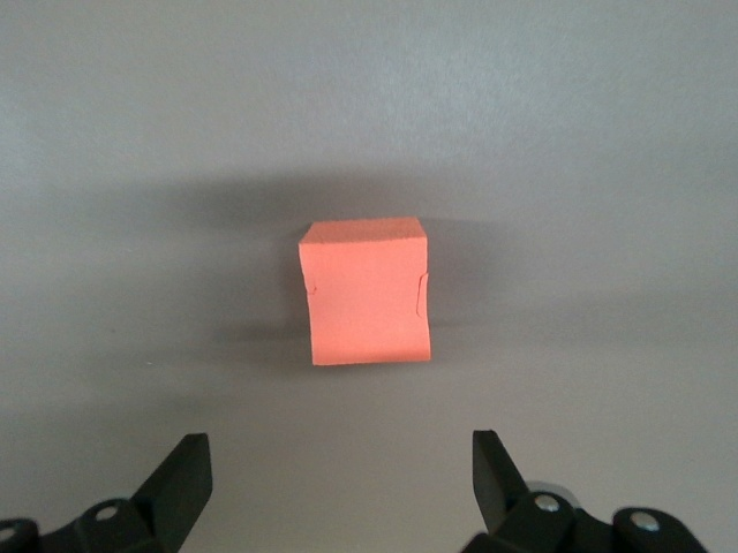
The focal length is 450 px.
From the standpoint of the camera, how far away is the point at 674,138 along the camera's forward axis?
0.243 meters

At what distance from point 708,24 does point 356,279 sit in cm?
22.1

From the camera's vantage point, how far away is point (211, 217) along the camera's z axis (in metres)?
0.260

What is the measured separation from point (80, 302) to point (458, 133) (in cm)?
25.1

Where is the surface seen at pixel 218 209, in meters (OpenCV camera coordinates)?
(-0.089, -0.040, 0.258)

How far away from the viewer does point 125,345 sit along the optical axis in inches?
11.23

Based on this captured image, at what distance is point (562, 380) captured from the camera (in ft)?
0.945

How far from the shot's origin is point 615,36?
0.748 feet

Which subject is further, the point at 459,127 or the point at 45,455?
the point at 45,455

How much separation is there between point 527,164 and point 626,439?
0.659 ft

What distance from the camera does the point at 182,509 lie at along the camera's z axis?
126 millimetres

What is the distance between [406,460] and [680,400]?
0.611 feet

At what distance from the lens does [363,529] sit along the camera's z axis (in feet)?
1.073

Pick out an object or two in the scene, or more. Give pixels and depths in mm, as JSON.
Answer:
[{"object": "orange block", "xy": [366, 292], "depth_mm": 217}]

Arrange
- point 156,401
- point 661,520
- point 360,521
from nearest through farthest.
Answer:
point 661,520 < point 156,401 < point 360,521

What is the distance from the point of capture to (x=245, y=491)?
31.8cm

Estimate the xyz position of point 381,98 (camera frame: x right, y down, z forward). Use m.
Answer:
(0.005, -0.097, 0.239)

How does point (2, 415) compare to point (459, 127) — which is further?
point (2, 415)
